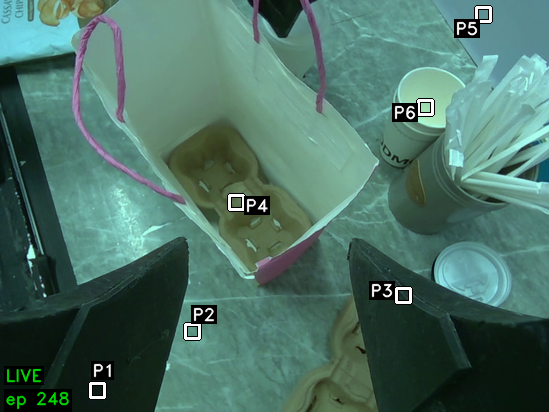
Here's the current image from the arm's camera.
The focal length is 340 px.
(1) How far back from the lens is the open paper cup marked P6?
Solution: 39.9 cm
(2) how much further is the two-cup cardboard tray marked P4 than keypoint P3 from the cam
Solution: 35.5 cm
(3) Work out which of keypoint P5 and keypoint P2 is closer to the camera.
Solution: Keypoint P2
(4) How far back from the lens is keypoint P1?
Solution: 7.8 cm
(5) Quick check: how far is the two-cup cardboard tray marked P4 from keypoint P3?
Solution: 36.7 cm
